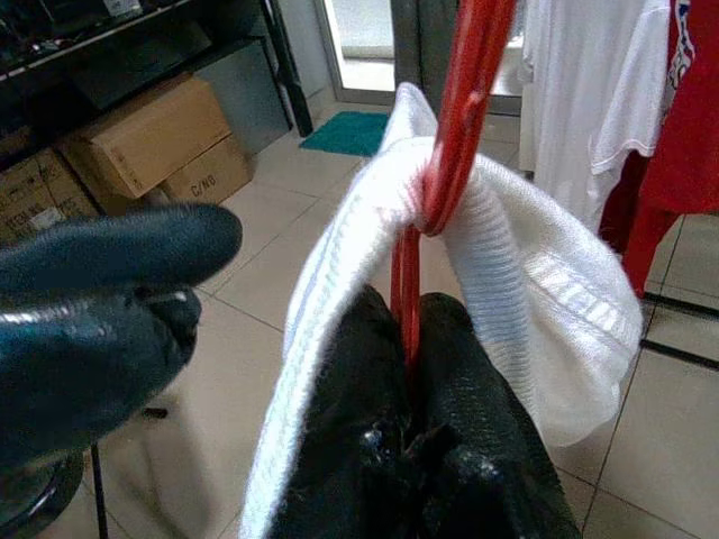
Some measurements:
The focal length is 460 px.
Prompt: Please report the distance between the lens and the point at <633, 106>.
Response: About 60.7 centimeters.

Prompt: Along the viewing direction, how far away is the point at <430, 386>?
Response: About 6.5 centimeters.

Prompt: Now find how far the point at <640, 154> is from the point at <633, 106>.
Response: That's roughly 11.7 centimeters.

Prompt: Judging by depth only, is the point at <634, 65> nearer to the viewer than the point at <640, 154>? Yes or no?
Response: Yes

Prompt: please estimate depth for the point at <361, 252>
Response: The camera is 6.2 centimeters from the point at <361, 252>.

Prompt: How far is the point at <120, 17> from me, looking through this camera?
Response: Looks like 138.5 centimeters.

Prompt: What's the camera's distance to the point at <527, 378>?
Response: About 9.7 centimeters.

